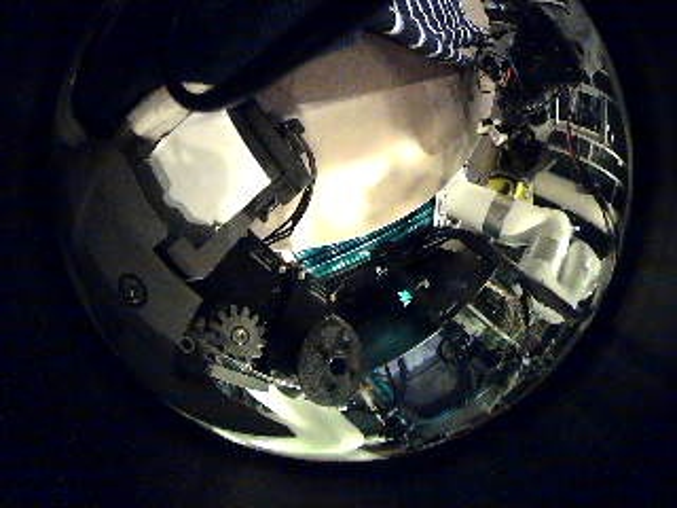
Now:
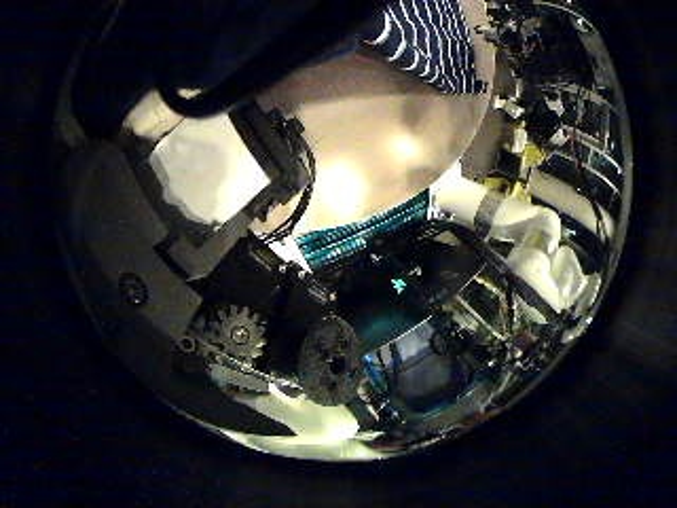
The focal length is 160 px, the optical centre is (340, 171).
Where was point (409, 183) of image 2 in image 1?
[414, 190]
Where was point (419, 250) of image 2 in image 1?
[426, 259]
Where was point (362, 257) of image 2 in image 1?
[367, 269]
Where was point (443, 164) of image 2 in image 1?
[448, 168]
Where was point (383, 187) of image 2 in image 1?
[387, 195]
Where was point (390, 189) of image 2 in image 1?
[394, 197]
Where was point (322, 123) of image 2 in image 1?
[323, 125]
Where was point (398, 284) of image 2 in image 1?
[405, 297]
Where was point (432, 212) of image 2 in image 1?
[438, 220]
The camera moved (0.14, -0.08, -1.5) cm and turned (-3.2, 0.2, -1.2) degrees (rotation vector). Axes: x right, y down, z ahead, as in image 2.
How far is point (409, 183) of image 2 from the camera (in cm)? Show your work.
Same point in image 1: (414, 190)
Lens distortion: small
With the camera's turn undone = (414, 190) rotated by (3.2, -0.2, 1.2) degrees = (413, 182)
Shift in x = 413 - 409 = 4 px, too small to triangulate
Estimated depth ~ 24.1 cm
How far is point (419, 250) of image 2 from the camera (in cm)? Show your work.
Same point in image 1: (426, 259)
Lens distortion: too large to triangulate
Estimated depth ~ 38.5 cm
